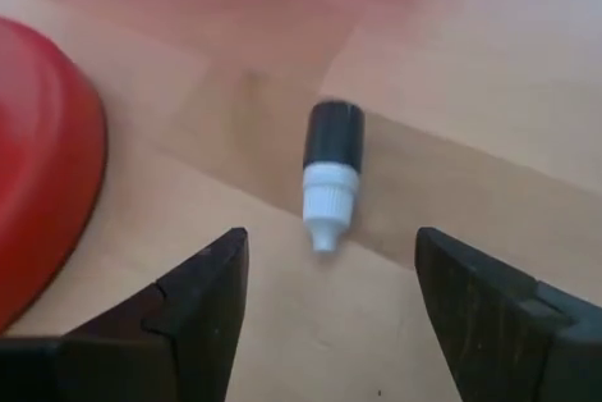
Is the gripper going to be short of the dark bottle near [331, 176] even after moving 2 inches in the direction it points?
no
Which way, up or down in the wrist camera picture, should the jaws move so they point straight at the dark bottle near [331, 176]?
up
